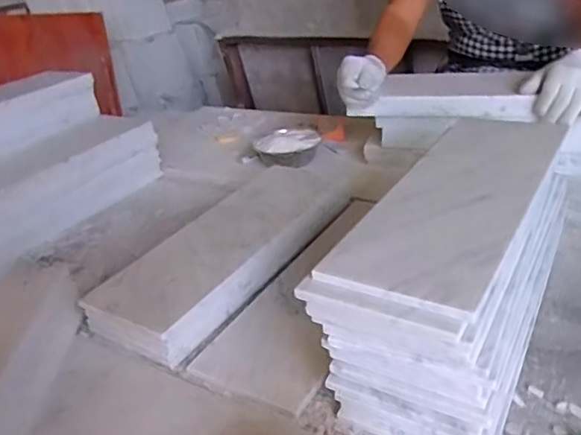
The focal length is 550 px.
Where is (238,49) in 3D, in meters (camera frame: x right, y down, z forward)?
(-0.245, -0.791, 2.577)

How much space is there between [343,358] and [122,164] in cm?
72.6

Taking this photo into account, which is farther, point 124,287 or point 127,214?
point 127,214

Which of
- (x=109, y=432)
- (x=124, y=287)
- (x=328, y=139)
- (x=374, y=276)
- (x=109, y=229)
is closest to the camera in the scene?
(x=374, y=276)

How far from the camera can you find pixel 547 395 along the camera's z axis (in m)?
0.572

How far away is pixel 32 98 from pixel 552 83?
1019mm

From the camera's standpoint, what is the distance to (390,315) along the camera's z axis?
1.546 feet

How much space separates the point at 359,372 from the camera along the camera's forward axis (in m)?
0.527

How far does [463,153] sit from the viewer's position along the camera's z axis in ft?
2.428

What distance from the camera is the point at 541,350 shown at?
630 mm

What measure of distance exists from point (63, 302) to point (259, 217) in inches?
12.09

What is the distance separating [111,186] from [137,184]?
0.217ft

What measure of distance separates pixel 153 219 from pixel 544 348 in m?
0.709

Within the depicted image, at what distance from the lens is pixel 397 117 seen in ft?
3.464

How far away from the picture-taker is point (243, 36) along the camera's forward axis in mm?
2532

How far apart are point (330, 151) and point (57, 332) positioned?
2.189 ft

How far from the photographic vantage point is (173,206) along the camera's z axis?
1.068 metres

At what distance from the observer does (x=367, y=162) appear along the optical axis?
3.660 ft

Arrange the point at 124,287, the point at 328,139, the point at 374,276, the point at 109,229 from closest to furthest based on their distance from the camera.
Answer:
the point at 374,276, the point at 124,287, the point at 109,229, the point at 328,139

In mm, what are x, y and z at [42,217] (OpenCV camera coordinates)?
(-457, 1, 1009)

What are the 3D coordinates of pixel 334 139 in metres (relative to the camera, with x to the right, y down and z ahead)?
(0.097, -0.171, 1.206)

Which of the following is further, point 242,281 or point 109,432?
point 242,281

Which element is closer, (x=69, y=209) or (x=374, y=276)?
(x=374, y=276)
